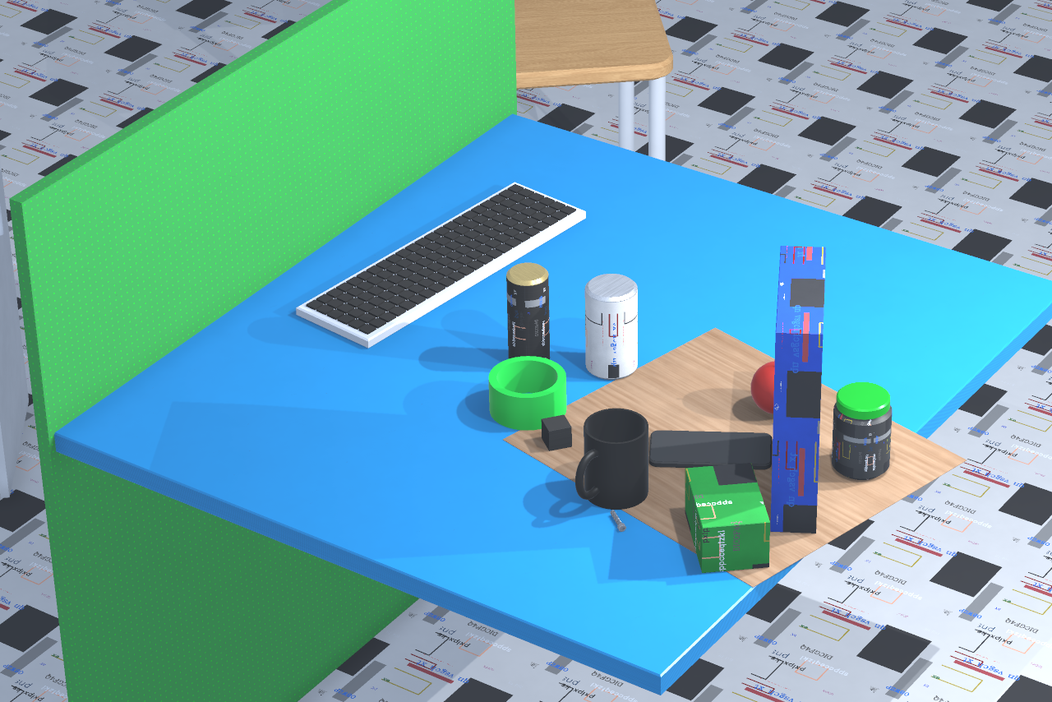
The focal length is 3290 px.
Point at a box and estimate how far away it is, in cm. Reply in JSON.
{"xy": [797, 389], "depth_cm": 376.8}
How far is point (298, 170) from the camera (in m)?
4.365
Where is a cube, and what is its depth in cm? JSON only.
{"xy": [556, 432], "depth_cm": 402.0}
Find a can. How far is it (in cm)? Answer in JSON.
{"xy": [528, 311], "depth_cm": 413.5}
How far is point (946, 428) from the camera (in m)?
5.329
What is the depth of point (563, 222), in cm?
447.9
